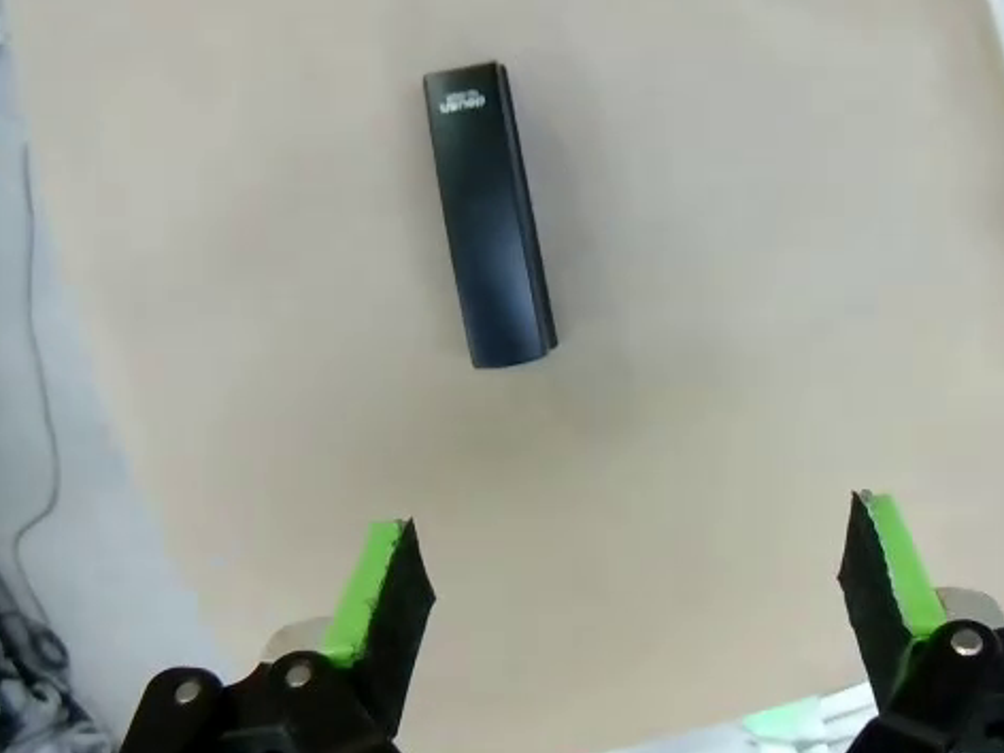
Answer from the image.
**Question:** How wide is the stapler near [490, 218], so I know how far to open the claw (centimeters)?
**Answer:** 3.2 cm

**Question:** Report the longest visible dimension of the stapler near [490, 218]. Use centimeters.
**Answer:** 10.9 cm

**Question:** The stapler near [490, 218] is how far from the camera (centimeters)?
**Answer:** 27.3 cm

